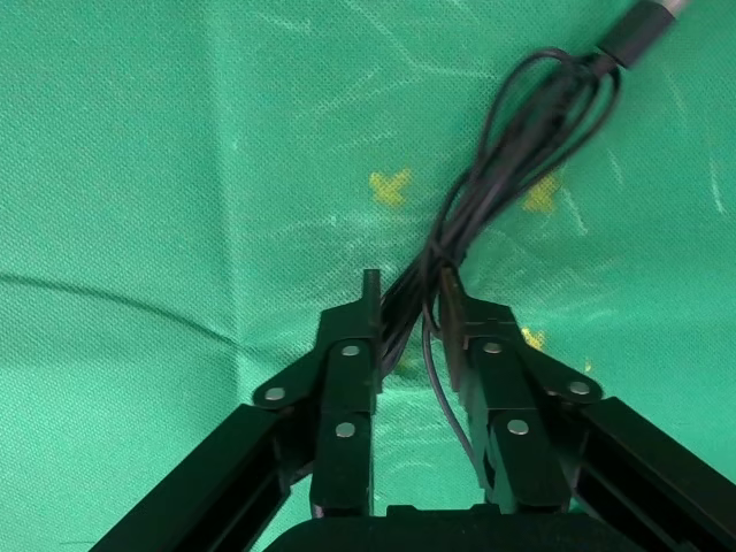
Depth reading at the USB plug at (x=643, y=25) (cm)? A rough figure will do. Write numbers in words. seventeen centimetres
Of the spot at pixel (x=412, y=305) and the spot at pixel (x=590, y=290), which is a longer way from the camera? the spot at pixel (x=590, y=290)
Can you tell how far the spot at pixel (x=228, y=114) is from the camera (cm)? A rough figure will do. Write numbers in words. seventeen centimetres
distance from camera to the spot at pixel (x=570, y=78) (cm)? A rough figure will do. Write numbers in words. seventeen centimetres
What's the depth of the spot at pixel (x=312, y=198) in this frame (cm)? A rough figure will do. Write numbers in words. eighteen centimetres
Now find how far the spot at pixel (x=570, y=78) is from the USB plug at (x=643, y=25). (Unit: cm) A rough figure will do. Write numbers in words. three centimetres
Is the spot at pixel (x=604, y=338) less than 9 centimetres away from where the picture was taken? Write 1 for yes and 0 for no. 0
